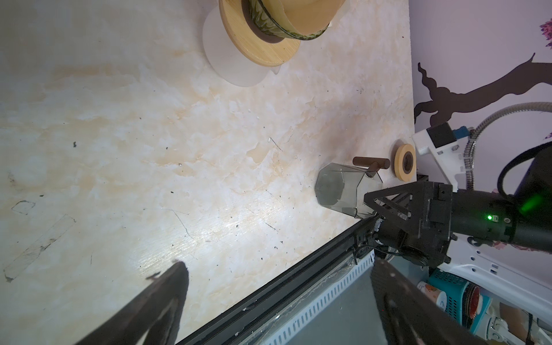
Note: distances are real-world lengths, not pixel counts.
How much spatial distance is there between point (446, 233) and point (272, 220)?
0.244m

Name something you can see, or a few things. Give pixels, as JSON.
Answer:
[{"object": "pale frosted vessel", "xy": [233, 68]}]

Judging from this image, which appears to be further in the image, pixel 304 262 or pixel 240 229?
pixel 304 262

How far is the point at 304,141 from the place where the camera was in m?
0.375

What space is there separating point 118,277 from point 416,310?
30.5 cm

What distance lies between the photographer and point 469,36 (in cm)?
51.4

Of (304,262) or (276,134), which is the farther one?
(304,262)

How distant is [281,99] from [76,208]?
0.997ft

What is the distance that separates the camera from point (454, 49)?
545 mm

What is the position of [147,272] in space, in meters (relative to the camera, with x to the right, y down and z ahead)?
(-0.170, 0.131, 0.249)

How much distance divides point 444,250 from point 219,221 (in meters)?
0.426

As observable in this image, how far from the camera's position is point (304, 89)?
1.206ft

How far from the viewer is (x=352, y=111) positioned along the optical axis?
44.6 centimetres

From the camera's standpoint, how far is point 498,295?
337 mm

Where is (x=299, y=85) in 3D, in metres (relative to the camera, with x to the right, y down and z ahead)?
(0.037, -0.137, 0.361)

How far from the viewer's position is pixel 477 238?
9.71 inches

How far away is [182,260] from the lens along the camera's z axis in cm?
27.1

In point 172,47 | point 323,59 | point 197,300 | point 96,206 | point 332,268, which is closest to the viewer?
point 96,206
